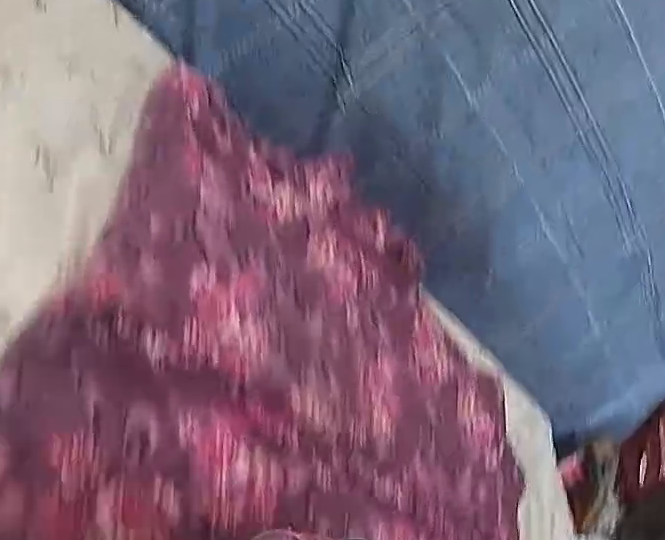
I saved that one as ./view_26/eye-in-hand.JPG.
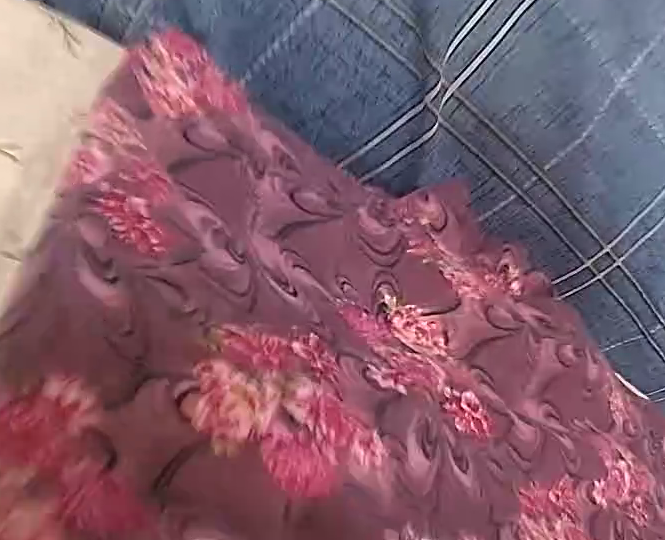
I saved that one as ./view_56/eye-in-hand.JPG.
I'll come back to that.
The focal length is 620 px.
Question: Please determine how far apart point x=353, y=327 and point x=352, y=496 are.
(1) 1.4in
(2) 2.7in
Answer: (2) 2.7in

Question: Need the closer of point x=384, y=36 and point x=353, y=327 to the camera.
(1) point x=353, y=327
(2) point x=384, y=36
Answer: (1) point x=353, y=327

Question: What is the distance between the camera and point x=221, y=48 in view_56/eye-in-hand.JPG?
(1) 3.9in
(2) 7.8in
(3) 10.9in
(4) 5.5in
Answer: (3) 10.9in

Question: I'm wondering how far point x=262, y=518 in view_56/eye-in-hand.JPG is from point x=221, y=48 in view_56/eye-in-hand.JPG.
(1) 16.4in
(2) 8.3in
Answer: (2) 8.3in

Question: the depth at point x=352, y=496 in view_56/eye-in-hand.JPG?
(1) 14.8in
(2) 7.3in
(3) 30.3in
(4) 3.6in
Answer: (2) 7.3in

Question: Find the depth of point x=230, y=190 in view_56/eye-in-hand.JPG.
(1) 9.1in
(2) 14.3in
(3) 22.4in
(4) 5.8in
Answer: (1) 9.1in

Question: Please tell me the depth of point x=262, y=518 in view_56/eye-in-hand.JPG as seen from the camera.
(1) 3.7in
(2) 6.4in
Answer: (2) 6.4in

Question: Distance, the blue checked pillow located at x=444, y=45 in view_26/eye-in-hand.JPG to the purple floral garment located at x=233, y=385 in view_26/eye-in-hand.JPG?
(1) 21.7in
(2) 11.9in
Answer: (2) 11.9in

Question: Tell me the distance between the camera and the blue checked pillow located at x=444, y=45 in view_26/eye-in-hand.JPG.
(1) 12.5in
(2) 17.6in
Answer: (2) 17.6in

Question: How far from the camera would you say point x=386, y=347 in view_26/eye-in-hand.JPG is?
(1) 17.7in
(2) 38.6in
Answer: (1) 17.7in

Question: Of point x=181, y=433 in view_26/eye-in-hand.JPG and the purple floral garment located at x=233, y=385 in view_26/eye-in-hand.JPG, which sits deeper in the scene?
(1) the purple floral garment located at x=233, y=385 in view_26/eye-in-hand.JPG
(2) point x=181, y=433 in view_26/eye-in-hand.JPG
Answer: (1) the purple floral garment located at x=233, y=385 in view_26/eye-in-hand.JPG

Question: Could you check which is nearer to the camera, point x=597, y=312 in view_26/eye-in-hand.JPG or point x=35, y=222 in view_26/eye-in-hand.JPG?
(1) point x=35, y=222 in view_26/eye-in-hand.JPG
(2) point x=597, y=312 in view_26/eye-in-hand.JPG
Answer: (1) point x=35, y=222 in view_26/eye-in-hand.JPG

